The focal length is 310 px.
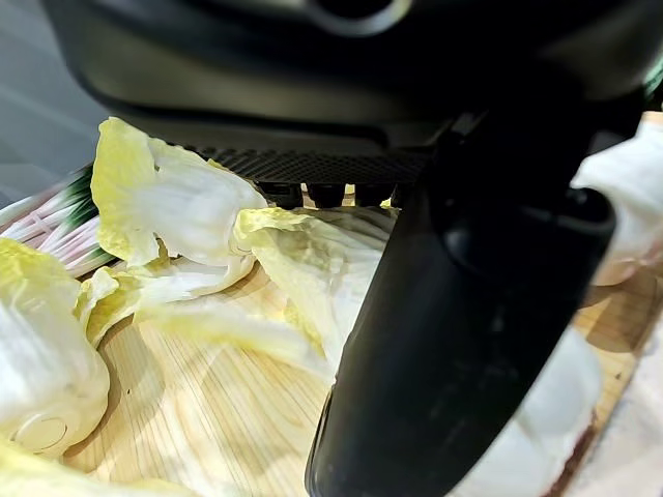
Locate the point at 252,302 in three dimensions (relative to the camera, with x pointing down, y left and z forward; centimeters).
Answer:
(2.8, 6.4, 21.4)

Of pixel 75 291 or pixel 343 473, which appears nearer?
pixel 343 473

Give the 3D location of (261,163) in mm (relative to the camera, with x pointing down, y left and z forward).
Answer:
(-24, 21, 76)

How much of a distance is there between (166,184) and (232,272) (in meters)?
0.084

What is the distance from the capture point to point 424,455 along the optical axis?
0.205 ft

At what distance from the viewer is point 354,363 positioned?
2.53 inches

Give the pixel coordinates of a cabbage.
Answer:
[312, 274]

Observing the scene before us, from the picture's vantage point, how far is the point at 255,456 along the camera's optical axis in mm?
150

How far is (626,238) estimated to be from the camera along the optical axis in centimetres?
12.0

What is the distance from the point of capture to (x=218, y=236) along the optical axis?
21.8 cm

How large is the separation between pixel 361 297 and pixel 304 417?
0.075 metres

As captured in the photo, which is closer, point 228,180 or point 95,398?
point 95,398

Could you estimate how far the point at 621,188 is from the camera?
0.120 metres

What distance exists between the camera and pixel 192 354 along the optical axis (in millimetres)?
203

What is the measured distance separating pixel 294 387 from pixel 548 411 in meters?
0.113

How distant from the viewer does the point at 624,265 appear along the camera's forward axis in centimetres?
12.6

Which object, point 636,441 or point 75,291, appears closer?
point 636,441

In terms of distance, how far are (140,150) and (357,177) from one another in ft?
0.769
